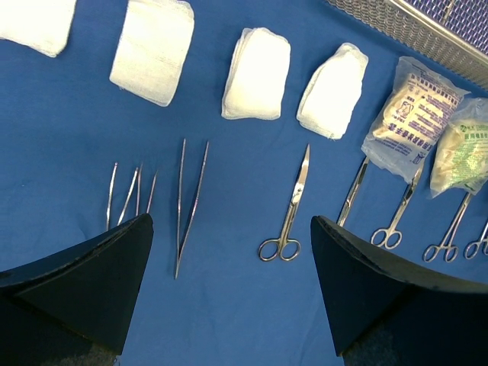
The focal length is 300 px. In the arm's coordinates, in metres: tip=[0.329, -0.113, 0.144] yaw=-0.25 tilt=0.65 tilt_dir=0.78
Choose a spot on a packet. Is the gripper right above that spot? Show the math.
Packet: at (422, 102)
Where the gripper would land: (185, 160)
Error right in the picture ~ 0.235 m
Error up in the picture ~ 0.047 m
Picture right, in the arm's axes = (cos(yaw), sin(yaw)) = (cos(-0.25), sin(-0.25)) = (0.969, -0.247)
Picture up, in the arm's axes = (-sin(yaw), cos(yaw)) = (0.247, 0.969)
Move = error right * picture right + error up * picture up = 0.235 * (0.969, -0.247) + 0.047 * (0.247, 0.969) = (0.239, -0.013) m
Goal = tip + move = (0.329, -0.113) + (0.239, -0.013) = (0.568, -0.126) m
Distance to move = sqrt(0.239**2 + (-0.013)**2) = 0.239 m
Lined up (within 0.02 m)? 0.239 >= 0.02, so no
